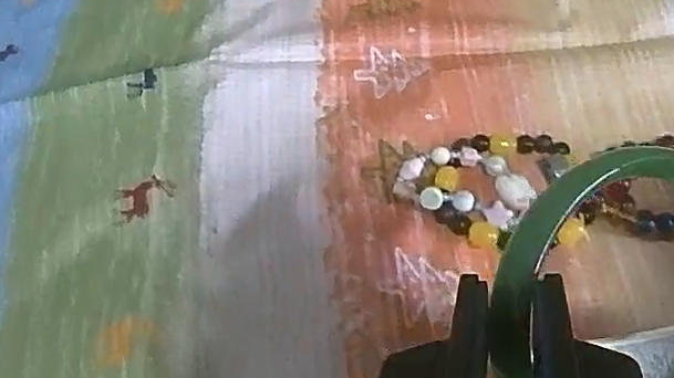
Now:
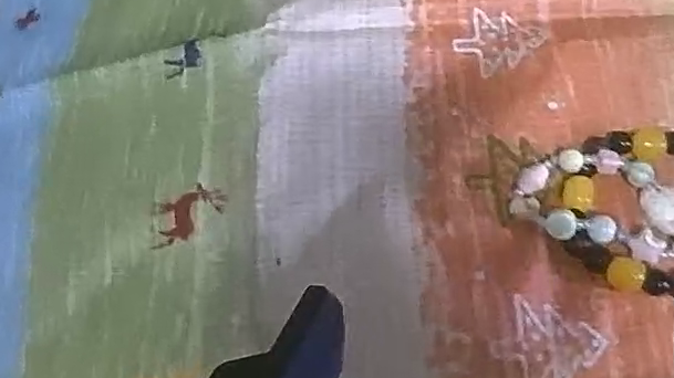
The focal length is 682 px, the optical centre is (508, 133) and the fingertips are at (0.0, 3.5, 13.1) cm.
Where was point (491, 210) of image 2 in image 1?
[380, 192]
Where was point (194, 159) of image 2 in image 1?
[150, 158]
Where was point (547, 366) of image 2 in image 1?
[421, 302]
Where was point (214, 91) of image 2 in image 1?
[167, 107]
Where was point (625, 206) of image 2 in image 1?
[483, 188]
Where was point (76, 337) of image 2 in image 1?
[48, 299]
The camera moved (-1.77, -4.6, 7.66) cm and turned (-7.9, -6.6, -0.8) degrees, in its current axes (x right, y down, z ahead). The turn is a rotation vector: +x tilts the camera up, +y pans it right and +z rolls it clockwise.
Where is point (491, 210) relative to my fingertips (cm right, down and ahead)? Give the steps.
In image 1: (380, 192)
Lens distortion: small
Without the rotation = (380, 192) rotated by (7.9, 6.6, 0.8) degrees = (460, 96)
Parallax in y = 96 - 210 = -114 px
Pixels from centre = 96 - 133 = -37 px
Depth = (focal length * move down - pixels from centre * move ahead) / parallax = (682 * (-4.6) - (-37) * 7.66) / (-114) = (-3137.2 - (-283.42)) / (-114) = -2853.78 / (-114) = 25.0 cm
Right of the camera = (x - centre x) * depth / focal length = (491 - 508) * 25.0 / 682 = -0.6 cm
Down from the camera = (y - centre y) * depth / focal length = (210 - 133) * 25.0 / 682 = 2.8 cm
Offset = (right, down, depth) - fingertips = (-0.6, 2.8, 25.0) - (0.0, 3.5, 13.1) = (-0.6, -0.7, 11.9) cm
Between the fingers? no
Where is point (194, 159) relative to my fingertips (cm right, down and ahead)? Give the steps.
In image 1: (150, 158)
Lens distortion: large, but it has little effect on this depth
Without the rotation = (150, 158) rotated by (7.9, 6.6, 0.8) degrees = (244, 60)
Parallax in y = 60 - 159 = -99 px
Pixels from centre = 60 - 133 = -73 px
Depth = (focal length * move down - pixels from centre * move ahead) / parallax = (682 * (-4.6) - (-73) * 7.66) / (-99) = (-3137.2 - (-559.18)) / (-99) = -2578.02 / (-99) = 26.0 cm
Right of the camera: about -13.0 cm
Down from the camera: about 1.1 cm
Offset = (right, down, depth) - fingertips = (-13.0, 1.1, 26.0) - (0.0, 3.5, 13.1) = (-13.0, -2.4, 12.9) cm
Between the fingers? no
